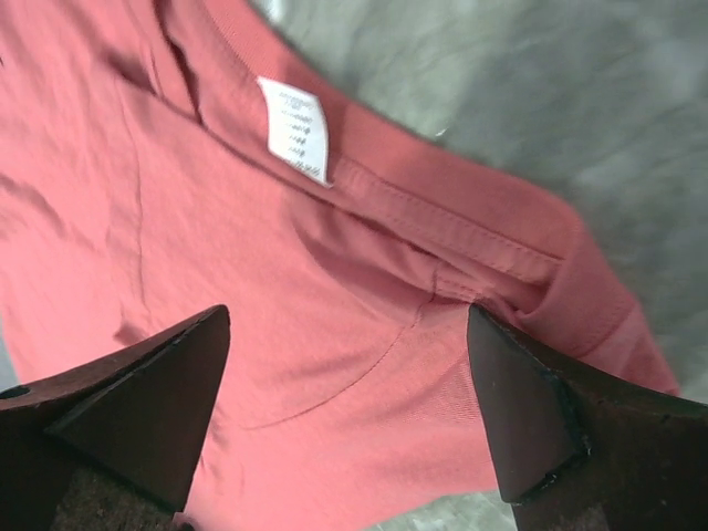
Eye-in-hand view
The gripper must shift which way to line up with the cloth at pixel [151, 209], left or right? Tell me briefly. From what I can see, left.
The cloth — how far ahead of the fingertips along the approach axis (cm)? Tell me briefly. Approximately 8.4 cm.
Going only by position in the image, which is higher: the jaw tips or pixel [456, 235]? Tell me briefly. Pixel [456, 235] is higher in the image.
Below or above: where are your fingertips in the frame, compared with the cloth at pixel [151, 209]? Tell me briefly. The fingertips appear below the cloth at pixel [151, 209] in the frame.
